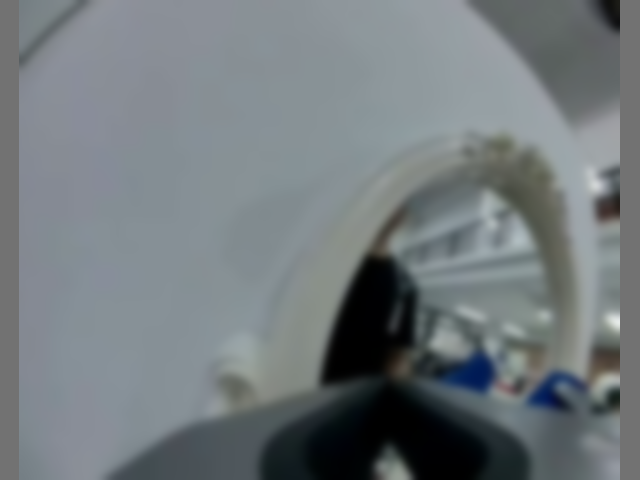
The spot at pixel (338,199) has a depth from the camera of 23 centimetres.
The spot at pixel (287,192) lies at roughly 23 centimetres from the camera.
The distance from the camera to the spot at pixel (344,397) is 8 centimetres.
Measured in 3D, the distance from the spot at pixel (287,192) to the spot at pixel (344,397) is 19 centimetres.
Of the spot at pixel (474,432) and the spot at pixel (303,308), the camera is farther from the spot at pixel (303,308).
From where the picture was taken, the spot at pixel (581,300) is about 22 centimetres away.
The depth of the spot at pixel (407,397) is 8 centimetres.
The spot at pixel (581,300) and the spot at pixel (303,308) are 50 centimetres apart.
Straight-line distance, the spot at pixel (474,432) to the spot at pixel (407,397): 4 centimetres.
